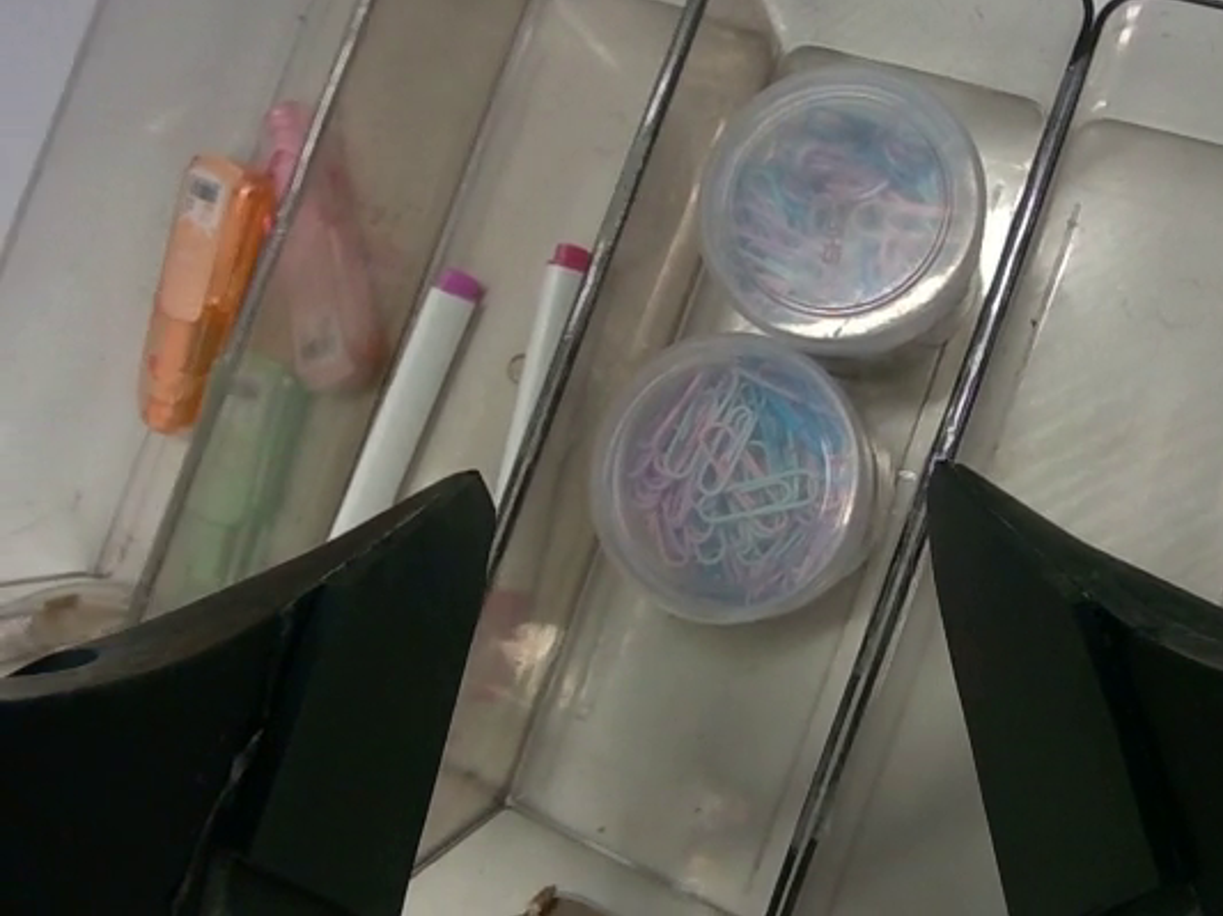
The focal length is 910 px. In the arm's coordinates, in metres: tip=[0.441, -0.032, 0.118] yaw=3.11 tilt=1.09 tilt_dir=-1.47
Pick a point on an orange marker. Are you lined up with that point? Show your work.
Orange marker: pixel (226, 205)
Where the gripper would land if lowered straight down: (764, 503)
Error right in the image ~ -0.164 m
Error up in the image ~ 0.091 m
Image right, in the arm's axes = (cos(yaw), sin(yaw)) = (cos(3.11), sin(3.11)) = (-1.000, 0.032)
Image up, in the arm's axes = (-sin(yaw), cos(yaw)) = (-0.032, -1.000)
Move = error right * image right + error up * image up = -0.164 * (-1.000, 0.032) + 0.091 * (-0.032, -1.000) = (0.161, -0.096) m
Goal = tip + move = (0.441, -0.032) + (0.161, -0.096) = (0.602, -0.128) m
Distance to move = sqrt(0.161**2 + (-0.096)**2) = 0.187 m
Lined up (within 0.02 m)? 0.187 >= 0.02, so no
